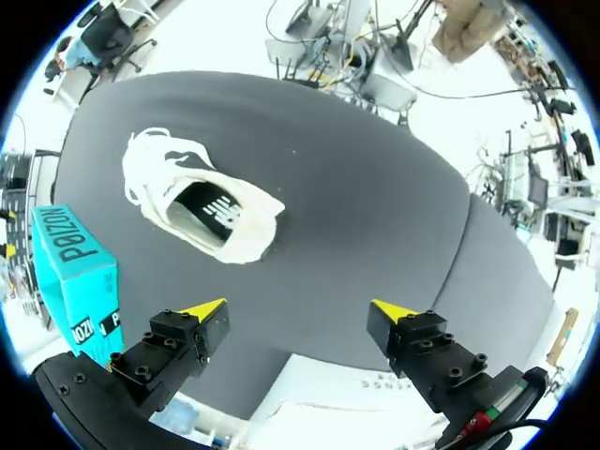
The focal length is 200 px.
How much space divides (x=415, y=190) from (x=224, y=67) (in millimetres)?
1405

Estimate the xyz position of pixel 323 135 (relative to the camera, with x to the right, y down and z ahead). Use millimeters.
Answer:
(33, -131, 252)

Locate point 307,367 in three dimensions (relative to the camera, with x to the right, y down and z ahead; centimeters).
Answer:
(1.1, 21.7, 26.0)

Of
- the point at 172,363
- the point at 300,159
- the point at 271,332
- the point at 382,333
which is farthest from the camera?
the point at 271,332

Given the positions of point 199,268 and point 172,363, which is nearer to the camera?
point 172,363

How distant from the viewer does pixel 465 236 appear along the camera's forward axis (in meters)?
0.263

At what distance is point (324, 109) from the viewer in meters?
0.248

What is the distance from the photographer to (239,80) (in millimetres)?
242

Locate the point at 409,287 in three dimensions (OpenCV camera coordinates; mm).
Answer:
(172, 91, 271)

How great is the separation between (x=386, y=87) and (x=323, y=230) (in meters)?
0.870

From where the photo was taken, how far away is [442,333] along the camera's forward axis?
0.061 meters

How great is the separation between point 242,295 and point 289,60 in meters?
1.051

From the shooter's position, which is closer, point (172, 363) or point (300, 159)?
point (172, 363)

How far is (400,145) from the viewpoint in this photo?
252 millimetres

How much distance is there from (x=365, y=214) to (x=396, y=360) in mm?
215

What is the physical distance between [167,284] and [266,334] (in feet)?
0.618

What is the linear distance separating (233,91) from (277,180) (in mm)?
171

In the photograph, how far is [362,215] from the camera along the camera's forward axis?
0.262m

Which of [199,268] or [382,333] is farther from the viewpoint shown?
[199,268]

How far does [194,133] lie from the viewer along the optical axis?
0.824 ft

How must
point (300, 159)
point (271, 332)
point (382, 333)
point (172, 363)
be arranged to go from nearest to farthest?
point (172, 363) → point (382, 333) → point (300, 159) → point (271, 332)

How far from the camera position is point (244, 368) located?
28.7 cm

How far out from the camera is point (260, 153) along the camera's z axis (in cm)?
25.5
